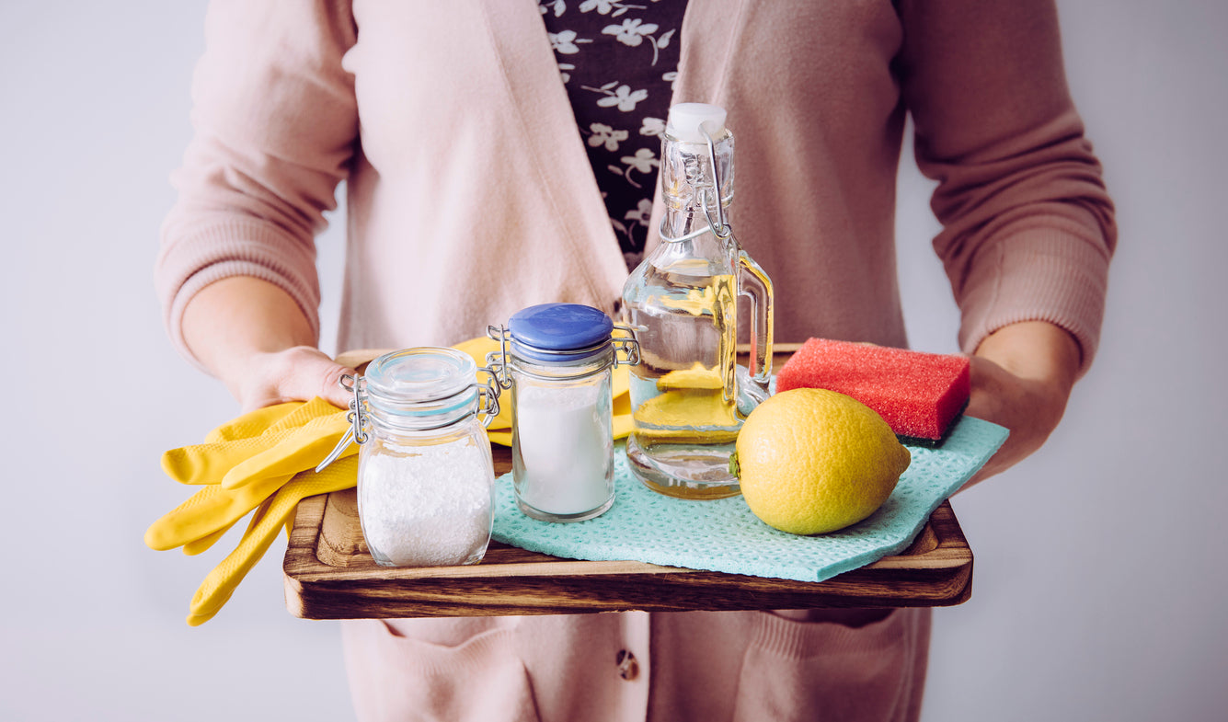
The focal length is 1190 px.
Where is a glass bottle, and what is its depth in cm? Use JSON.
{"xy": [693, 321], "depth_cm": 62.5}
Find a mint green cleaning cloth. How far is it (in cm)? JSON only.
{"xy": [740, 527], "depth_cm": 59.7}
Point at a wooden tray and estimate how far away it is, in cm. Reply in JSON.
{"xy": [587, 586], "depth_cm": 56.5}
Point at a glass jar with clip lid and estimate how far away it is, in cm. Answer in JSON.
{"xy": [563, 406], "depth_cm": 58.9}
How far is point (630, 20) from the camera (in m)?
0.809
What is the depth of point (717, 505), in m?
0.619
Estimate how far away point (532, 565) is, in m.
0.571
